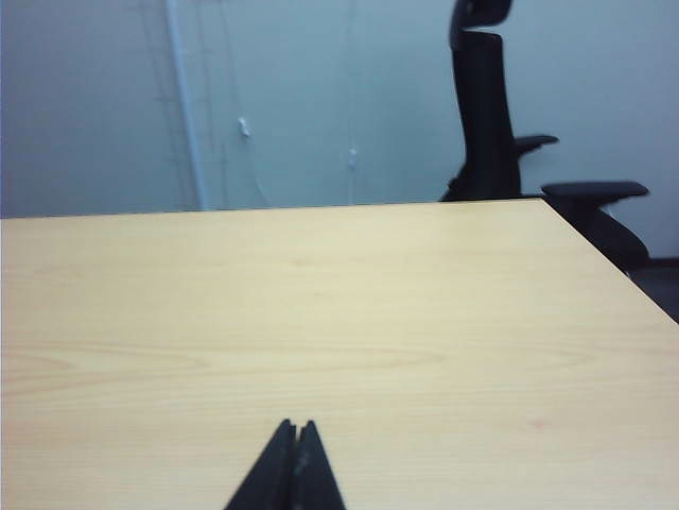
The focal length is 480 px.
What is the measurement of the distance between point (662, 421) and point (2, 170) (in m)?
2.267

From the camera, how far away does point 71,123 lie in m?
1.860

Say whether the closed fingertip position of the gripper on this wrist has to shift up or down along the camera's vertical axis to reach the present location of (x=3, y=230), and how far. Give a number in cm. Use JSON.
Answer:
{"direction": "up", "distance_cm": 7.2}

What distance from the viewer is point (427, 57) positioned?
70.43 inches

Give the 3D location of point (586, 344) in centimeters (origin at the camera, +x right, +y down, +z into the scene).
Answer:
(20.5, 7.8, 41.4)

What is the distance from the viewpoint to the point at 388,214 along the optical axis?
72.8 centimetres

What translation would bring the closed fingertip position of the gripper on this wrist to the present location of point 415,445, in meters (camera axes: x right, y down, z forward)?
(0.055, 0.089, 0.223)

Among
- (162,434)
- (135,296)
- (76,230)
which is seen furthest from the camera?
(76,230)

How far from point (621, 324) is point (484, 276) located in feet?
0.461

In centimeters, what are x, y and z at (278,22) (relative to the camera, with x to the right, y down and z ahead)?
(-24.1, -82.8, 174.3)

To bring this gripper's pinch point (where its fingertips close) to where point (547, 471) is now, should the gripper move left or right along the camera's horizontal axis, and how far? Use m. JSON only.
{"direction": "right", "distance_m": 0.133}

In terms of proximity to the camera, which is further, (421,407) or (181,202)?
(181,202)

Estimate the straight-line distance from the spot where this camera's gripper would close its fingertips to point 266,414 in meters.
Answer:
0.269

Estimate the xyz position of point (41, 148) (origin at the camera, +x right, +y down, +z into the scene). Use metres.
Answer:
(-1.183, -0.410, 1.888)

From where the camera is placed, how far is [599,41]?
1.682 metres

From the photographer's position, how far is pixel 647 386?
364 mm

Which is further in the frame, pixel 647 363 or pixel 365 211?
pixel 365 211

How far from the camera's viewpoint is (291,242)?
637 millimetres

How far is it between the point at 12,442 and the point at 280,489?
0.342 m

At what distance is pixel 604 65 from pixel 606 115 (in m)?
0.178

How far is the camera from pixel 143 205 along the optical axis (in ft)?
6.614

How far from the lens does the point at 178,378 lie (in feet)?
1.274

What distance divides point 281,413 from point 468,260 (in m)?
0.313

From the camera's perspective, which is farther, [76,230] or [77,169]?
[77,169]

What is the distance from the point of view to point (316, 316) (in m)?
0.470

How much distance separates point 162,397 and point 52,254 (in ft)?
1.224

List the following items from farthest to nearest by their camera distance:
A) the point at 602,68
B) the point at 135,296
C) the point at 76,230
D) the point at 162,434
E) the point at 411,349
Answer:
the point at 602,68, the point at 76,230, the point at 135,296, the point at 411,349, the point at 162,434
